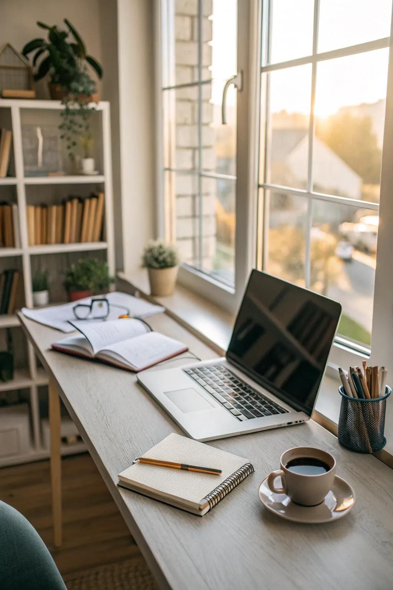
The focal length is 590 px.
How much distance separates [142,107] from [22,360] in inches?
54.3

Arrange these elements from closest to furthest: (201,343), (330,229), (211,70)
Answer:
(201,343)
(211,70)
(330,229)

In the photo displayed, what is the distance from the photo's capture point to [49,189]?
2920 millimetres

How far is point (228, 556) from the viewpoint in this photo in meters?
0.90

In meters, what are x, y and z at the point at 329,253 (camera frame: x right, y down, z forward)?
(0.80, -0.25, 3.56)

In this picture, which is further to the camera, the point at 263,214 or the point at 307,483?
the point at 263,214

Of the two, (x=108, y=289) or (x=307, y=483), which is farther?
(x=108, y=289)

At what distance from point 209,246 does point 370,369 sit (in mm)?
1434

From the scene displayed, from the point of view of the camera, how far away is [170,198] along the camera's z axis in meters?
2.81

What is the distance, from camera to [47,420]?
2799 millimetres

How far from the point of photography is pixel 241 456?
1.18 meters

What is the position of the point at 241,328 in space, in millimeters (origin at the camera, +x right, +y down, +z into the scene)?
(124, 93, 1644)

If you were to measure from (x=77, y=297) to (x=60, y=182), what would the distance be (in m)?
0.53

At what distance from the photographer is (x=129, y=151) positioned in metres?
2.86

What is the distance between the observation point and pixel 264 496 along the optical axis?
1034mm

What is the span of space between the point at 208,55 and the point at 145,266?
87 centimetres

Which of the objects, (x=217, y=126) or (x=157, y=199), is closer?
(x=217, y=126)

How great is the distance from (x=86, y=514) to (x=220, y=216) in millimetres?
1311

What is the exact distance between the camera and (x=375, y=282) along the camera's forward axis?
4.40ft

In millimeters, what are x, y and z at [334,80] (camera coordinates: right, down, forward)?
(380, -589, 1630)

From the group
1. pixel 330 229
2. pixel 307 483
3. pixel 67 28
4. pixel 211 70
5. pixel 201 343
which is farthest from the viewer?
pixel 330 229

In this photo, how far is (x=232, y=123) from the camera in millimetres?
2203

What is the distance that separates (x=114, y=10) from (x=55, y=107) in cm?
54
